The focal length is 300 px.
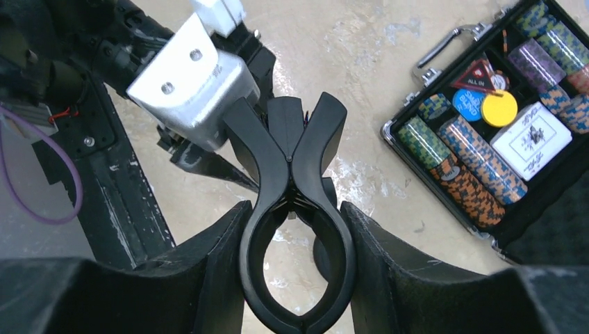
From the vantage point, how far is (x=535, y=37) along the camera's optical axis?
0.414m

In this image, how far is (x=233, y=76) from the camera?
0.434 feet

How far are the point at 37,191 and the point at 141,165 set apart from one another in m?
0.152

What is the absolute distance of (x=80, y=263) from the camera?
3.5 cm

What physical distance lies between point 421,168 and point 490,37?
0.654ft

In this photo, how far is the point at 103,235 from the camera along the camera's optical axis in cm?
43.2

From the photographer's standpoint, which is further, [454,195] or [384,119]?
[384,119]

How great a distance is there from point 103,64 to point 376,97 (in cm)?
34.9

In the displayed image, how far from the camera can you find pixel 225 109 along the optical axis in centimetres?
13.8

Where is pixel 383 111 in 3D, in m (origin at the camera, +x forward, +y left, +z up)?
(0.443, -0.123, 0.087)

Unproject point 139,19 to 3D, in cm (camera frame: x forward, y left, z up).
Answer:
(19.6, 10.5, 10.0)

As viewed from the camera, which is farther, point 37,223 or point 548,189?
point 37,223

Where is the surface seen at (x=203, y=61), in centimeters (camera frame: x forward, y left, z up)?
(13.2, 4.2, 4.8)

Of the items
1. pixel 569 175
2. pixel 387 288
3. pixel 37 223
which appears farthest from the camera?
pixel 37 223

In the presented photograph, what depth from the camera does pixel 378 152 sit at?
44.2cm

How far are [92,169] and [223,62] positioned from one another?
0.408 metres

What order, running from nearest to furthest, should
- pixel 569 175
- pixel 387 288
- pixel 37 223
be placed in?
pixel 387 288
pixel 569 175
pixel 37 223

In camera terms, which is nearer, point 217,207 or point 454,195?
point 454,195

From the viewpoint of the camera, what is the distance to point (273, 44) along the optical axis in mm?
445

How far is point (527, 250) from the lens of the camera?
0.376 metres

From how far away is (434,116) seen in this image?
0.421 m

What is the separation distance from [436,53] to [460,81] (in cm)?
5.3

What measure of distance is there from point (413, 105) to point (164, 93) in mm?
349
